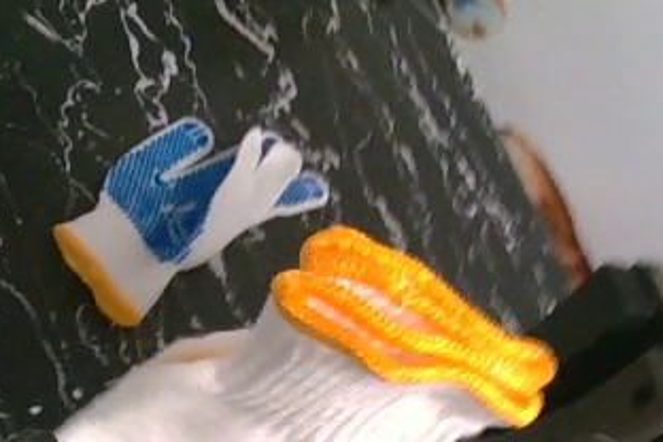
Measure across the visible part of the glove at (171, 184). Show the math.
True size ≈ 9.5 cm
Endpoints: (144, 141), (217, 254)
Size in the image = √((217 − 144)² + (254 − 141)²) = 135 px
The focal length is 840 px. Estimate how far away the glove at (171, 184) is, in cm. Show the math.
Distance = focal length × true size ÷ size in the image = 840 × 9.5 ÷ 135 = 59.1 cm
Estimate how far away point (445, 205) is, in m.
0.739
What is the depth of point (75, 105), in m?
0.554
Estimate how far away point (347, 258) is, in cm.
21.6
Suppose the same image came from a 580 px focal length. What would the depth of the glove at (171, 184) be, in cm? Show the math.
Distance = focal length × true size ÷ size in the image = 580 × 9.5 ÷ 135 = 40.8 cm
